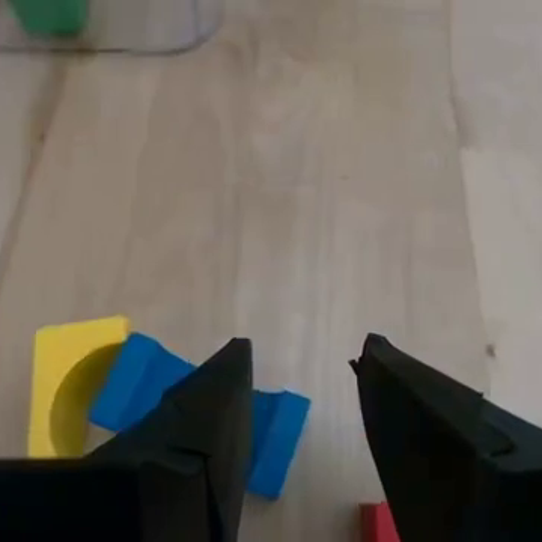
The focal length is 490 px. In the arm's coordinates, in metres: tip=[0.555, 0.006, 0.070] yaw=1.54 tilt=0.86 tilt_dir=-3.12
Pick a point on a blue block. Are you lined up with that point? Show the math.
Blue block: at (148, 369)
Where the gripper would land if lowered vertically: (308, 400)
Gap right in the picture ≈ -0.048 m
Gap up in the picture ≈ 0.010 m
Picture right, in the arm's axes = (cos(yaw), sin(yaw)) = (cos(1.54), sin(1.54)) = (0.031, 1.000)
Picture up, in the arm's axes = (-sin(yaw), cos(yaw)) = (-1.000, 0.031)
Move = gap right × picture right + gap up × picture up = -0.048 × (0.031, 1.000) + 0.010 × (-1.000, 0.031) = (-0.011, -0.048) m
Goal = tip + move = (0.555, 0.006) + (-0.011, -0.048) = (0.544, -0.042) m
Distance to move = √((-0.011)² + (-0.048)²) = 0.049 m
Lined up (within 0.02 m)? 0.049 ≥ 0.02, so no
